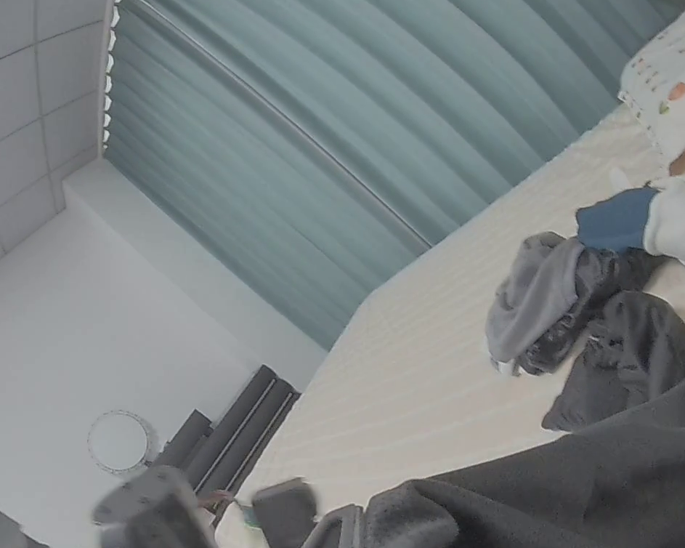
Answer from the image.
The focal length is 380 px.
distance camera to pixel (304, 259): 2.7 metres.
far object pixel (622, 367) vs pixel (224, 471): Pixel (224, 471).
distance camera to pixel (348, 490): 0.7 metres.
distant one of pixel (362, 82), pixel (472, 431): Pixel (362, 82).
